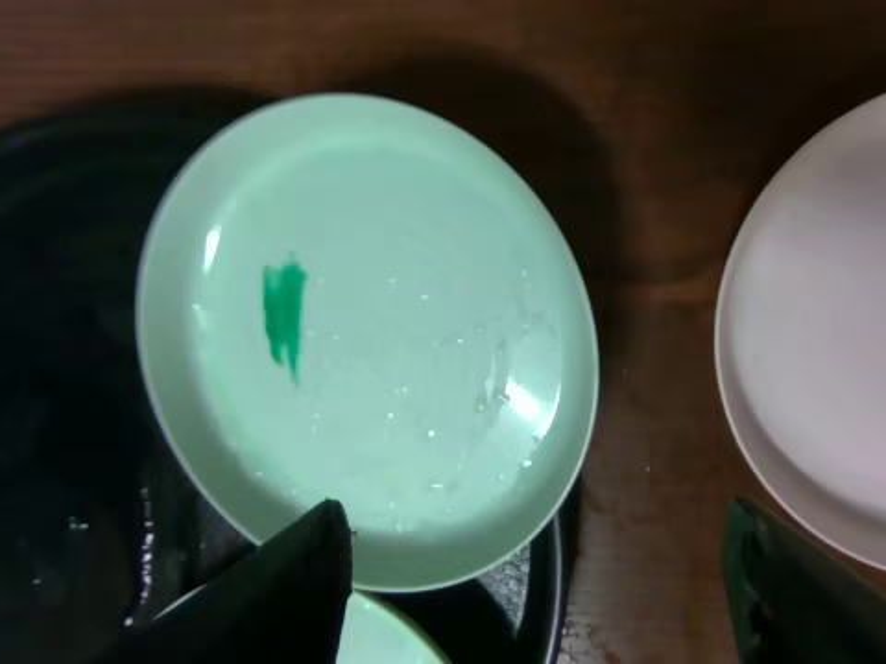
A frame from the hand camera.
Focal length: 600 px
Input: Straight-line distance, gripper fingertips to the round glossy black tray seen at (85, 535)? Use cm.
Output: Around 27.8 centimetres
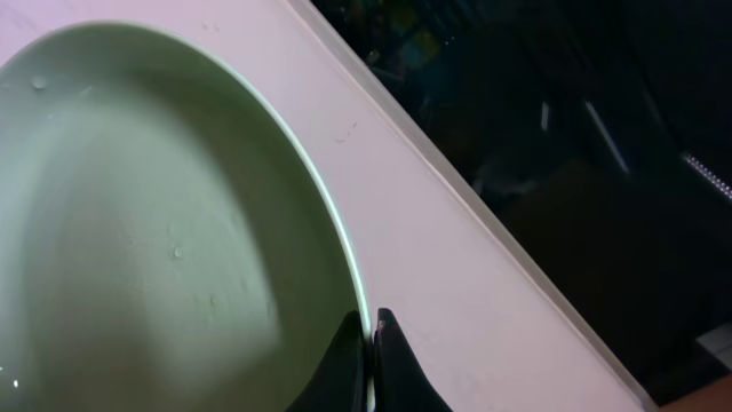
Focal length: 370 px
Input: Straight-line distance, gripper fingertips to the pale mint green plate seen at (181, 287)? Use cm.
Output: Around 7.9 centimetres
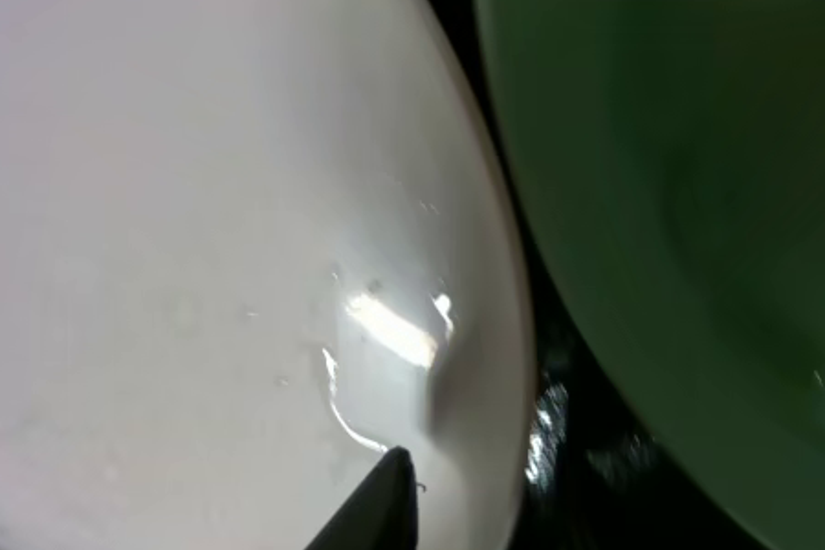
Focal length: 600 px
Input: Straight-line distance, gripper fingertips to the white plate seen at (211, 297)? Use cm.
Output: Around 5.5 centimetres
